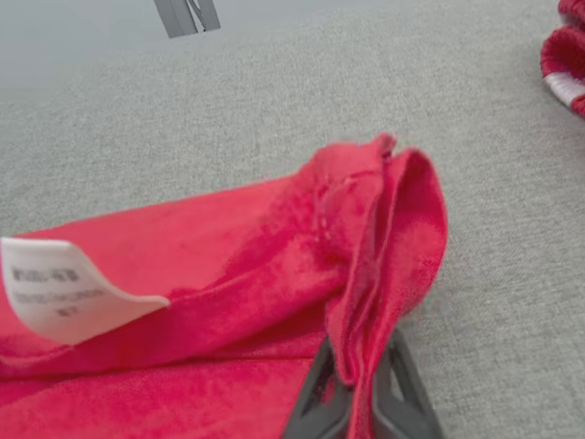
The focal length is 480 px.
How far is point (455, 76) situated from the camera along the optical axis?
0.754ft

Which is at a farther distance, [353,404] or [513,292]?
[513,292]

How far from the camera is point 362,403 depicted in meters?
0.076

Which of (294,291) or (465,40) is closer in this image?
(294,291)

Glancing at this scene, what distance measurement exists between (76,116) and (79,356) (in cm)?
17.9

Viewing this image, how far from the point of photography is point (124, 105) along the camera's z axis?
271mm

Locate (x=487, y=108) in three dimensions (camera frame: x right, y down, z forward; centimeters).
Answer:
(8.2, -4.7, 20.4)

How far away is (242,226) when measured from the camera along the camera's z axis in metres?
0.156

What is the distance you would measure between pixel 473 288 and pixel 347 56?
0.176 m

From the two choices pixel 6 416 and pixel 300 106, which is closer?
pixel 6 416

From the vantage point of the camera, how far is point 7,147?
0.851 ft

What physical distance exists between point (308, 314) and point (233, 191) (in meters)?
0.067

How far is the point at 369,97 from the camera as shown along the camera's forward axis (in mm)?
229

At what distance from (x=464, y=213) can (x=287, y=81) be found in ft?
0.445

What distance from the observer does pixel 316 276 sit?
119mm

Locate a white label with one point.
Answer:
(59, 296)

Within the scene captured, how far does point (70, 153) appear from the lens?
23.8cm

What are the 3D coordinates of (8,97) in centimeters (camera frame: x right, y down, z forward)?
(-16.9, -7.1, 32.2)
